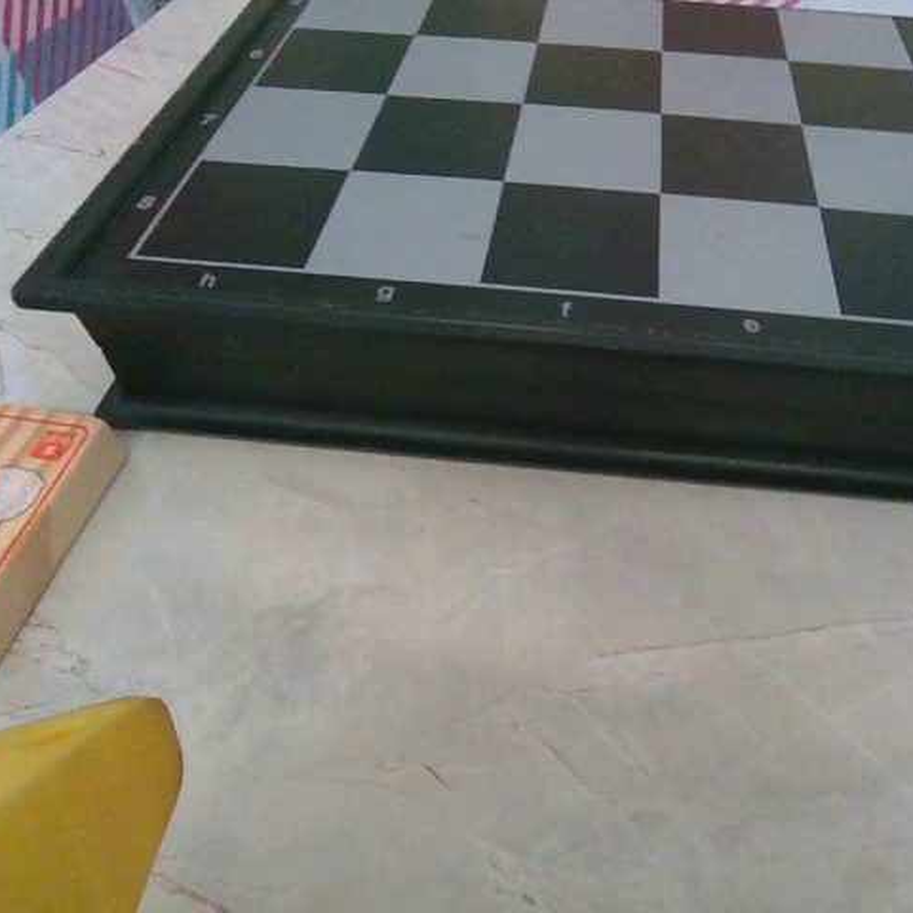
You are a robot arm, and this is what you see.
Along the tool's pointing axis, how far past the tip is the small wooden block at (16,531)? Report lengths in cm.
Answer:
Looks like 6.5 centimetres.
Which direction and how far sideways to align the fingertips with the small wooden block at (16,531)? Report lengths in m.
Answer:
Just about 0.112 metres to the left.
